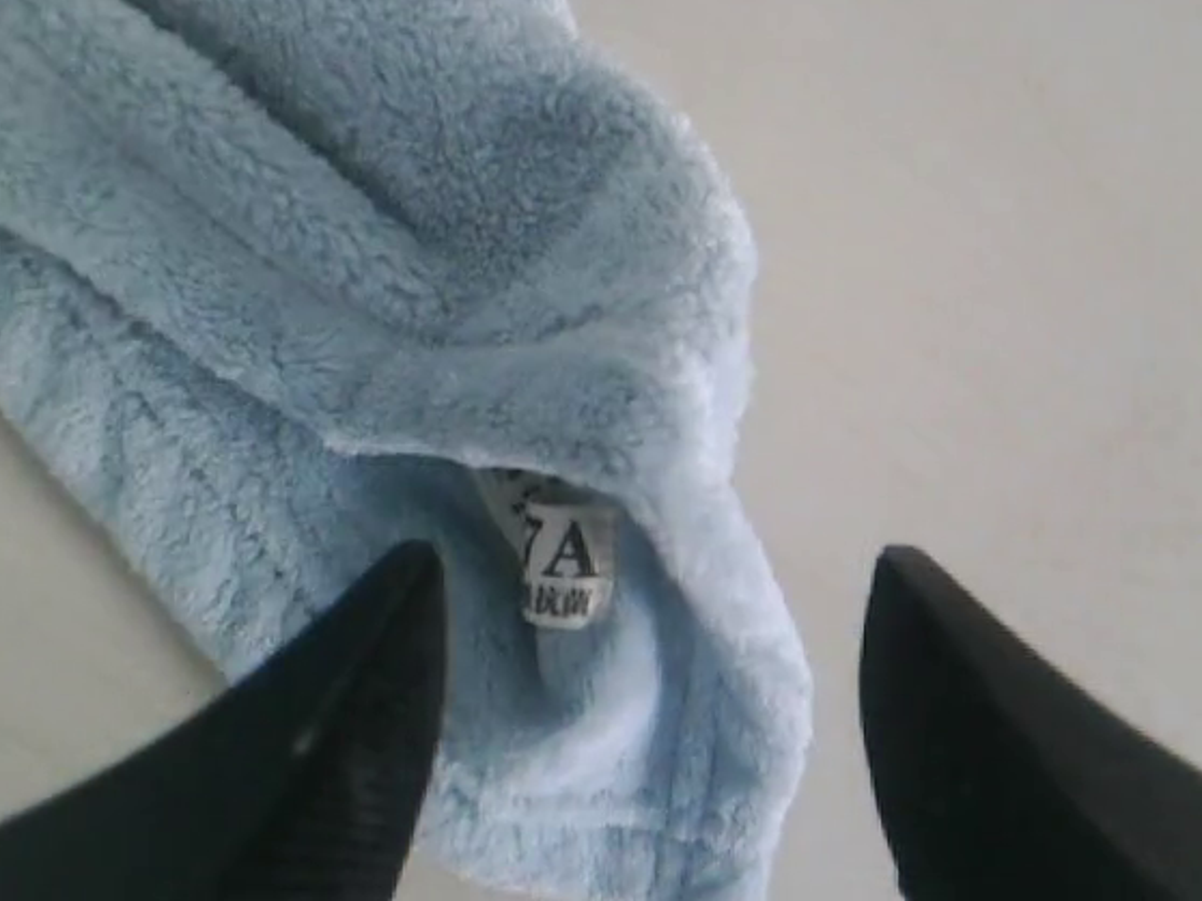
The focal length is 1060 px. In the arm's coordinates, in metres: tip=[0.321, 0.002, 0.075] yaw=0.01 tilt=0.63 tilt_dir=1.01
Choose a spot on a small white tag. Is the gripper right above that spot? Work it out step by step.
Small white tag: pixel (561, 565)
Going straight down, the gripper lands at: (527, 591)
Gap right in the image ≈ 0.004 m
Gap up in the image ≈ 0.005 m
Image right, in the arm's axes = (cos(yaw), sin(yaw)) = (cos(0.01), sin(0.01)) = (1.000, 0.010)
Image up, in the arm's axes = (-sin(yaw), cos(yaw)) = (-0.010, 1.000)
Move = gap right * image right + gap up * image up = 0.004 * (1.000, 0.010) + 0.005 * (-0.010, 1.000) = (0.004, 0.005) m
New position = tip + move = (0.321, 0.002) + (0.004, 0.005) = (0.325, 0.007) m
Distance to move = sqrt(0.004^2 + 0.005^2) = 0.006 m
Lined up (within 0.02 m)? 0.006 < 0.02, so yes
